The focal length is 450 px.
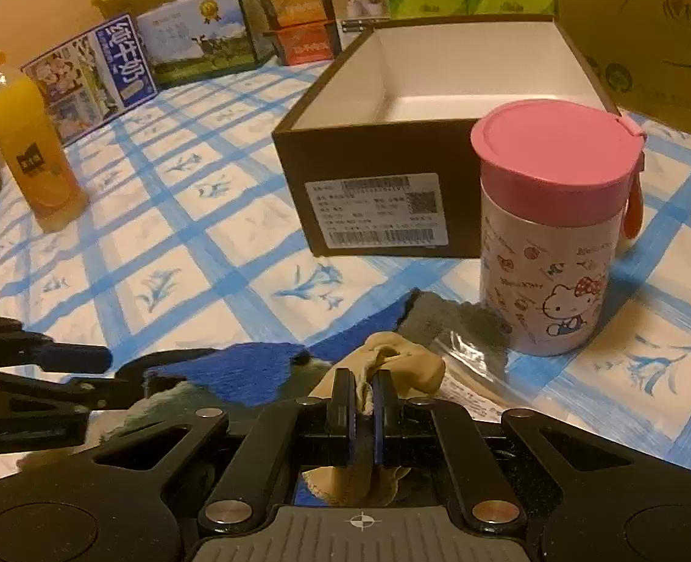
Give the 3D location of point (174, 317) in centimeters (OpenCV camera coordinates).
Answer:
(-14.7, 3.2, 37.3)

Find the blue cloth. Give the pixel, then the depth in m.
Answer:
[252,367], 0.197 m

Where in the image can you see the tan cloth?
(400, 362)

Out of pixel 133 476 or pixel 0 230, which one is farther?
pixel 0 230

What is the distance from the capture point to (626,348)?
258 mm

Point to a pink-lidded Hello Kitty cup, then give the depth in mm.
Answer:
[551, 241], 212 mm

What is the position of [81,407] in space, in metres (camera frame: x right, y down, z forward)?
(-0.127, 0.061, 0.187)

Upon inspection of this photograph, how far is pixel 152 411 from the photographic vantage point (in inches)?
7.44

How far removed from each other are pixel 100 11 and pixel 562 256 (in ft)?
5.72

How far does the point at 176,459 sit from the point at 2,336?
22.4 cm

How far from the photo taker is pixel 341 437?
0.09 m

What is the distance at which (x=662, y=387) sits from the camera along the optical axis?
0.23 meters

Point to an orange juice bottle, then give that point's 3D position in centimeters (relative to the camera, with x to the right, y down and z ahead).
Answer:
(30, 149), at (-42.9, -17.5, 49.1)

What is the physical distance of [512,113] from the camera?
234 millimetres

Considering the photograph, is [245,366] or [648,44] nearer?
[245,366]

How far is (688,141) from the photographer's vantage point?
39.3cm

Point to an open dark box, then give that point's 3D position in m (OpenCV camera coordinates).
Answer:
(393, 155), at (0.032, -0.085, 0.301)

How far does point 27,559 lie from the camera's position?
0.129 ft

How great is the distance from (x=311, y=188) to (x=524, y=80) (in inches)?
15.03

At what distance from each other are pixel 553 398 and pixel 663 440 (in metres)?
0.08

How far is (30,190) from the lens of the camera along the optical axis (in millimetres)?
519

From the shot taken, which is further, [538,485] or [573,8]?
[573,8]
